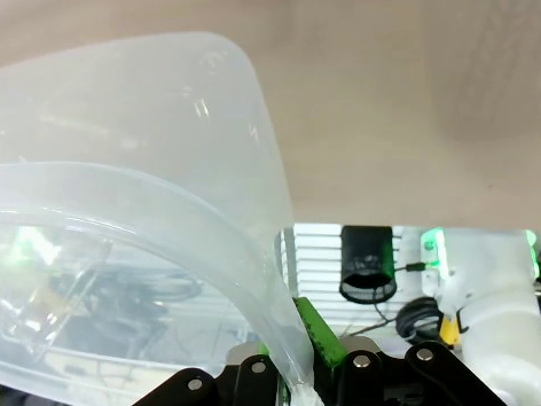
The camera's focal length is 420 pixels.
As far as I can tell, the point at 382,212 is 38.1 centimeters from the camera.
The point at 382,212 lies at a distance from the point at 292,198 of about 8.5 centimeters.
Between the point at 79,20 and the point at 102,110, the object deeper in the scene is the point at 102,110.
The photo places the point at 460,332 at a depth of 44.8 centimeters.
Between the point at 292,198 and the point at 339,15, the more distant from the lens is the point at 292,198.
